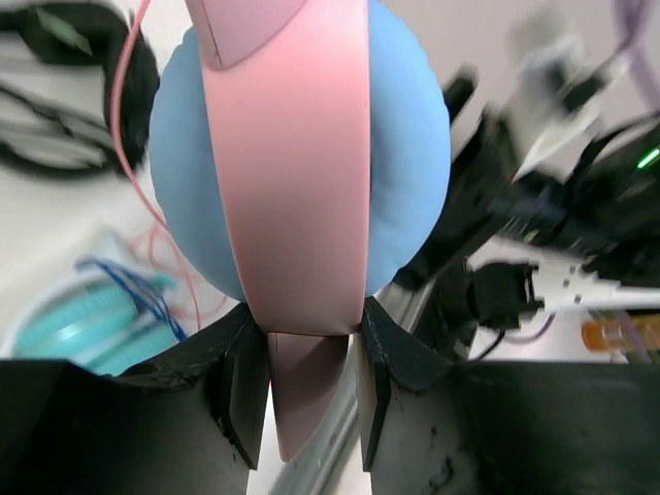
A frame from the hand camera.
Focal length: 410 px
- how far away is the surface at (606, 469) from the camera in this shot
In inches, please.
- The surface at (606, 469) sits about 1.2in away.
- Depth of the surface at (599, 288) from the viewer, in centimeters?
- 45.9cm or so.
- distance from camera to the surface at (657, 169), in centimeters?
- It's about 21.6cm away.
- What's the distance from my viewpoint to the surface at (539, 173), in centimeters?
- Roughly 25.8cm.
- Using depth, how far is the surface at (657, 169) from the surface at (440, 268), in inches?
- About 5.0in apart.
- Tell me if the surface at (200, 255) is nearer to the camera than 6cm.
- no
